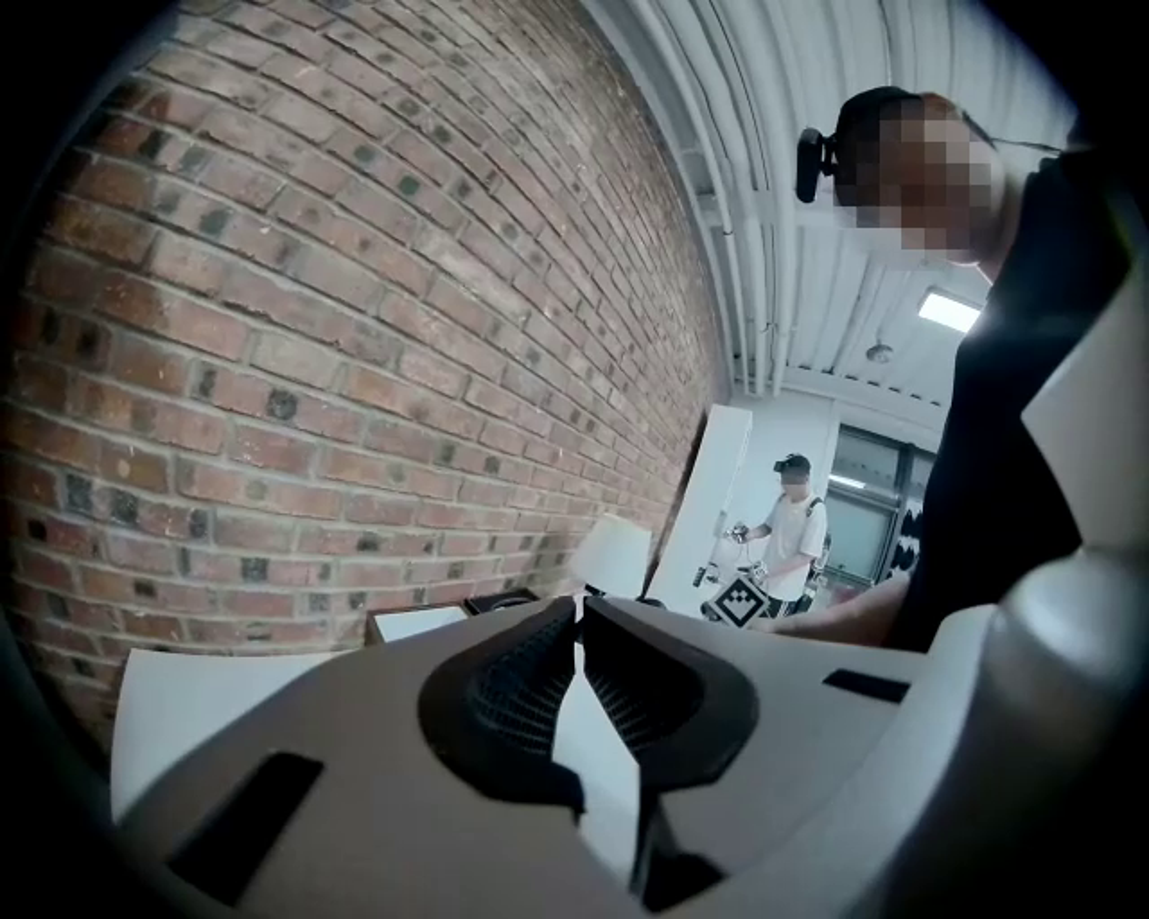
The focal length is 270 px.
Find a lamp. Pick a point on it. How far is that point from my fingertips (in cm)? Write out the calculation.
Where the fingertips would meet: pixel (592, 582), depth: about 11.0 cm
Lamp: pixel (613, 553), depth: about 66.0 cm
Forward = object depth - fingertip depth = 66.0 - 11.0 = 55.0 cm
Right of the fingertips: about 9.1 cm
Down from the fingertips: about 18.8 cm
Total distance = sqrt(forward^2 + right^2 + down^2) = sqrt(55.0^2 + 9.1^2 + 18.8^2) = 58.8 cm
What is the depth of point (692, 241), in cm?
105.0
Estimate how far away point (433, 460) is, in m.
0.436
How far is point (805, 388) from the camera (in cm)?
227.3
